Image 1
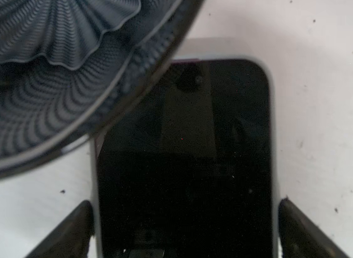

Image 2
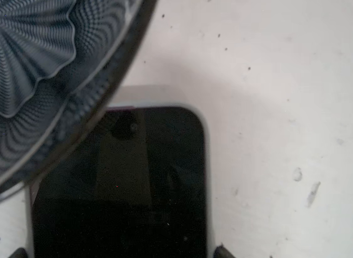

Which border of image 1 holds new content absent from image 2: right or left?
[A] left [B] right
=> [A] left
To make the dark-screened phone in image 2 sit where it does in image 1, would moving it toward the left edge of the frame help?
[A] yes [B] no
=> [B] no
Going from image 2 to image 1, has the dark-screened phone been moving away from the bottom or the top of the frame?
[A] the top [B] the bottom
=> [B] the bottom
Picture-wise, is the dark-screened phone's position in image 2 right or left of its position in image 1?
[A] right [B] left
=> [B] left
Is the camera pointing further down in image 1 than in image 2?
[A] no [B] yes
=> [B] yes
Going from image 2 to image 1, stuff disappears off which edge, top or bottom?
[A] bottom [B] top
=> [B] top
